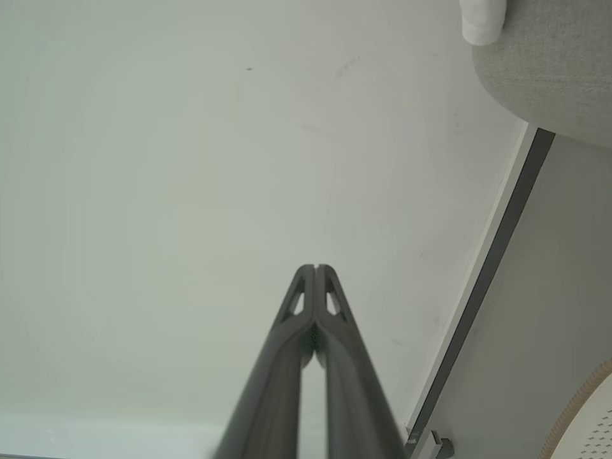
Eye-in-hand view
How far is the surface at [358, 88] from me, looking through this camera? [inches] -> Roughly 22.2in from the viewpoint.
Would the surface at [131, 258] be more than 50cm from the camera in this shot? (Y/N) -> Y
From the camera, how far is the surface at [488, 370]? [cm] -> Estimated at 72.3cm.
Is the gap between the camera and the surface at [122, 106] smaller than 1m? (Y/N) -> Y
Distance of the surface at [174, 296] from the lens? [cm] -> 74.3cm or so.
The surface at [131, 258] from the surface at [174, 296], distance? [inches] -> Best guess: 5.0in.
